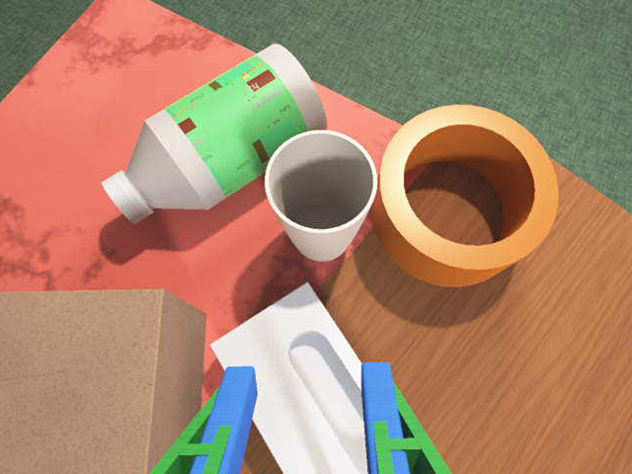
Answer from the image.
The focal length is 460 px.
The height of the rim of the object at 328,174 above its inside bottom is 7.7 cm.
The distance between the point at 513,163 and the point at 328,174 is 11.5 cm.
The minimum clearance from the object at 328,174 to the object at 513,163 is 1.0 cm.
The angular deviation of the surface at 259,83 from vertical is 87 degrees.
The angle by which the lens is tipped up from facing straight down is 18 degrees.
